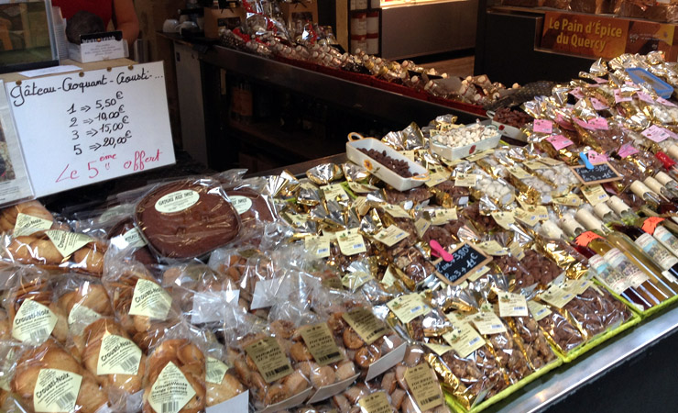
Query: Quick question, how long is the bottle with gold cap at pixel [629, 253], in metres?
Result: Looks like 0.293 m.
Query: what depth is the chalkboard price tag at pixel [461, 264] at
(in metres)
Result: Depth: 1.801 m.
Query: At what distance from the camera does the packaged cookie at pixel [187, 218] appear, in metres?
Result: 1.719 m from the camera.
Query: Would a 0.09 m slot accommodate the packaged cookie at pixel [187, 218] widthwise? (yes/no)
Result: no
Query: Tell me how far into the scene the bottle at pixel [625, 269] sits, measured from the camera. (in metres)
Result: 1.922 m.
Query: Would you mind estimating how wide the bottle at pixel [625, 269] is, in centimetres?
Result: It's about 6.5 cm across.
